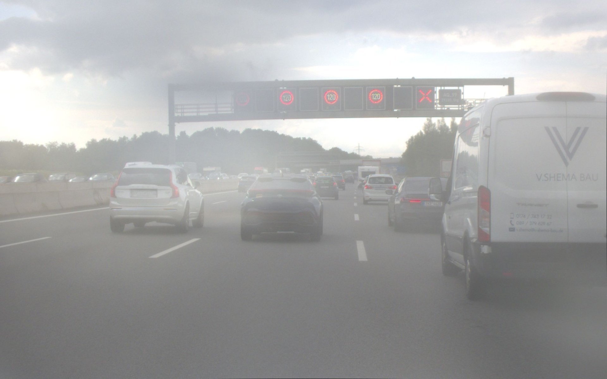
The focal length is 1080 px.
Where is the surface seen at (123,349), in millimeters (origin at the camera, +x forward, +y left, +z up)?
(9495, 1562, -1430)

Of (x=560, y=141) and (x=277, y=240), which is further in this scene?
(x=277, y=240)

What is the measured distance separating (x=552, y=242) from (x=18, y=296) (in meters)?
6.45

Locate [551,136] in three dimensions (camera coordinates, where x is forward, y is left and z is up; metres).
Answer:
(11.42, -2.64, 0.51)

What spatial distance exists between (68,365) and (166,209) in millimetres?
17103

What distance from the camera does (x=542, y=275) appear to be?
1137cm

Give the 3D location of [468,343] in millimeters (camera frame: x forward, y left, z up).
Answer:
(10196, -1572, -1475)

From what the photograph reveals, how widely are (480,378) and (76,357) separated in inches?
129

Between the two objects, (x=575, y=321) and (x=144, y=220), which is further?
(x=144, y=220)

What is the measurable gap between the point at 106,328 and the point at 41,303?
7.05ft

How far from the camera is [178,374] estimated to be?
8.14 metres

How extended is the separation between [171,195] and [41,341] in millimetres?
15664

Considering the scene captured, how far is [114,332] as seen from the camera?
10450mm

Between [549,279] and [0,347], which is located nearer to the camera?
[0,347]

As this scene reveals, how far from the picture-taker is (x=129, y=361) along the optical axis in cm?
883

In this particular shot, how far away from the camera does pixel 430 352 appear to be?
9426 millimetres

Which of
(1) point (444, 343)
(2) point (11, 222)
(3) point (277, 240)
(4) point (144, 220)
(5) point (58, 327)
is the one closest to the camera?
(1) point (444, 343)

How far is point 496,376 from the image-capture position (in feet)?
27.5

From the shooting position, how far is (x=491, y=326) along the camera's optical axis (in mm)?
11165

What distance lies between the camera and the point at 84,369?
8.31 metres

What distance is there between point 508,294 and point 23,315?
5174mm

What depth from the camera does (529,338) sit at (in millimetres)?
11082

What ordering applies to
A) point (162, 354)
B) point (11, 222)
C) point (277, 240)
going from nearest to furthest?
1. point (162, 354)
2. point (277, 240)
3. point (11, 222)
